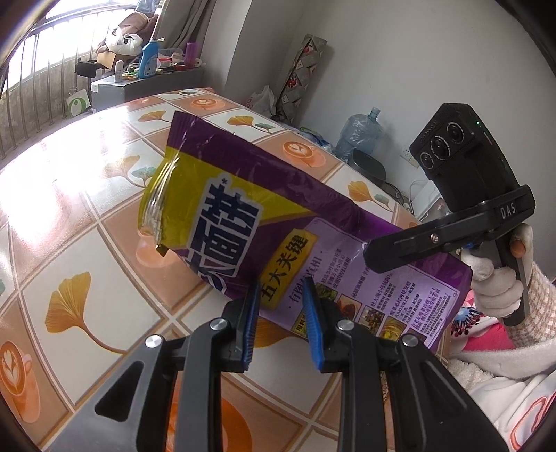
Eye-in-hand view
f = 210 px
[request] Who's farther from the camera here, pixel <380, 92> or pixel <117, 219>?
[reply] pixel <380, 92>
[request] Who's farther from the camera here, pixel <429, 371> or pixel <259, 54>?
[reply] pixel <259, 54>
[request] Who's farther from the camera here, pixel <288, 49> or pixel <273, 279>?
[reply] pixel <288, 49>
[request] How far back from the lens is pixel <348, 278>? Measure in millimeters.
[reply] 116 mm
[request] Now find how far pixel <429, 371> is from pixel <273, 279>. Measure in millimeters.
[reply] 92 mm
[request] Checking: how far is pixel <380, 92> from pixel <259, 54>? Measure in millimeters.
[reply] 862 mm
